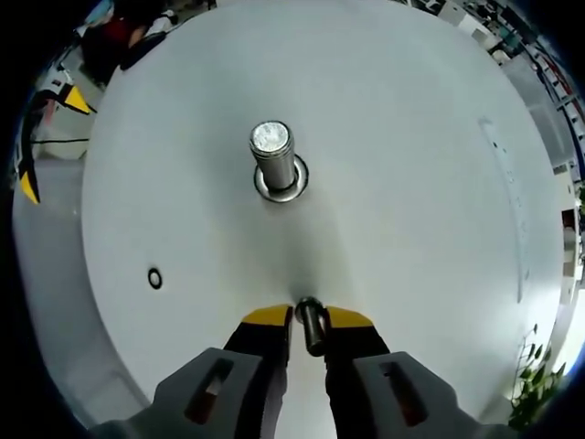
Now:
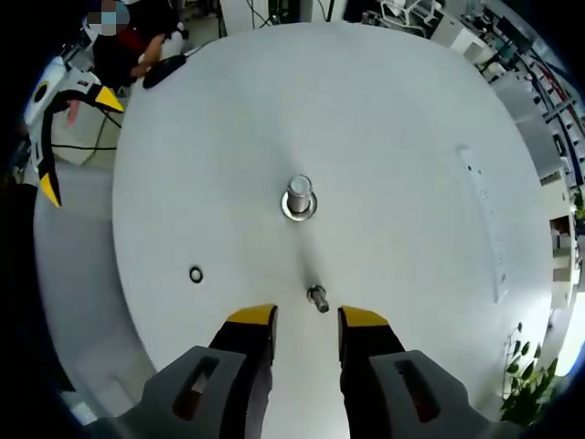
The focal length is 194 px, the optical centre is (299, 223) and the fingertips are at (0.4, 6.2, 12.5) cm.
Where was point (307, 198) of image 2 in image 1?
[291, 167]
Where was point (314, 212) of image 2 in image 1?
[305, 189]
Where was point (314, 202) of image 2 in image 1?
[305, 175]
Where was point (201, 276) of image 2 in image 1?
[160, 280]
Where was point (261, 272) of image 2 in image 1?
[233, 275]
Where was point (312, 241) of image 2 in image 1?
[303, 232]
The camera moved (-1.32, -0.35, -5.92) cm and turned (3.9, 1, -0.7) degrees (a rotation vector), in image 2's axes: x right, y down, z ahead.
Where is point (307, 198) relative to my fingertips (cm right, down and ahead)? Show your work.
In image 1: (291, 167)
Lens distortion: small
With the camera's turn undone = (291, 167) rotated by (-3.9, -1, 0.7) degrees = (288, 181)
Disparity in x = 288 - 307 = -19 px
Pixels from centre = 288 - 299 = -11 px
Depth = (focal length · move right - pixels from centre · move ahead) / disparity = (194 · (-1.32) - (-11) · (-5.92)) / (-19) = (-256.08 - 65.12) / (-19) = -321.2 / (-19) = 16.9 cm
Right of the camera = (x - centre x) · depth / focal length = (307 - 299) · 16.9 / 194 = 0.7 cm
Down from the camera = (y - centre y) · depth / focal length = (198 - 223) · 16.9 / 194 = -2.2 cm
Offset = (right, down, depth) - fingertips = (0.7, -2.2, 16.9) - (0.4, 6.2, 12.5) = (0.3, -8.4, 4.4) cm
Between the fingers? no
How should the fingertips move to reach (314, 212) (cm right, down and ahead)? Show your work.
In image 1: (305, 189)
Lens distortion: small
With the camera's turn undone = (305, 189) rotated by (-3.9, -1, 0.7) degrees = (302, 203)
Disparity in x = 302 - 314 = -12 px
Pixels from centre = 302 - 299 = 3 px
Depth = (focal length · move right - pixels from centre · move ahead) / disparity = (194 · (-1.32) - 3 · (-5.92)) / (-12) = (-256.08 - (-17.76)) / (-12) = -238.32 / (-12) = 19.9 cm
Right of the camera = (x - centre x) · depth / focal length = (314 - 299) · 19.9 / 194 = 1.5 cm
Down from the camera = (y - centre y) · depth / focal length = (212 - 223) · 19.9 / 194 = -1.1 cm
Offset = (right, down, depth) - fingertips = (1.5, -1.1, 19.9) - (0.4, 6.2, 12.5) = (1.1, -7.3, 7.4) cm
Between the fingers? no
